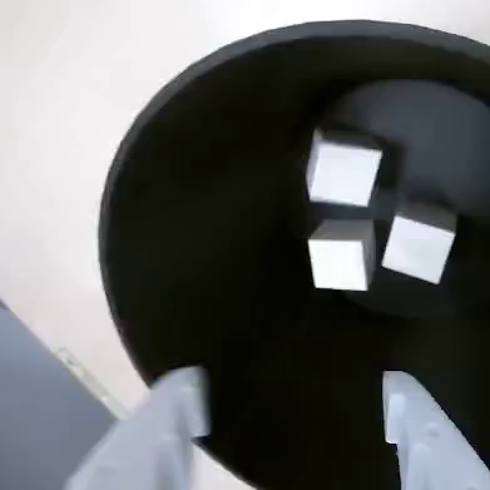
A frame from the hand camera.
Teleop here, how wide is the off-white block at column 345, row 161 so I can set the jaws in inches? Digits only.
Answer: 1.2
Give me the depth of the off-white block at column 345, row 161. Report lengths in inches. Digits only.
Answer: 7.4
